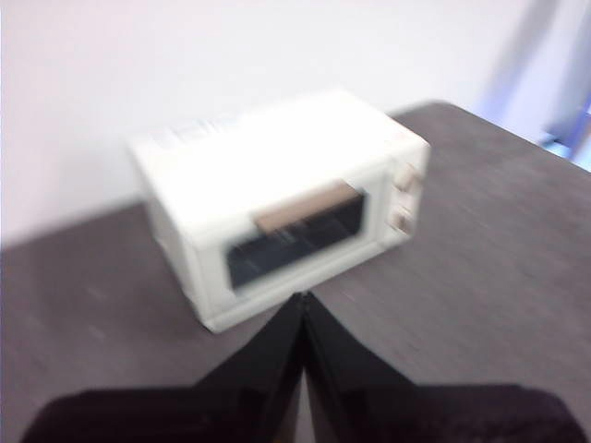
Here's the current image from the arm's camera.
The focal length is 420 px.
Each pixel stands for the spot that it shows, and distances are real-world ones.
Prompt: How far would I have to move to get from the point at (221,95) to the point at (480,183) in a straight line?
Response: Around 21.6 in

Prompt: At which pixel can you see the oven, and how far away, in inches?
Response: (277,157), 21.8 in

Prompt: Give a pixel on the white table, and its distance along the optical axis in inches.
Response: Can't see any white table

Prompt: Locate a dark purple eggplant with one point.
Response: Not in view

Prompt: What depth would a depth sensor at the camera report for the point at (338,152)?
Response: Around 22.1 in

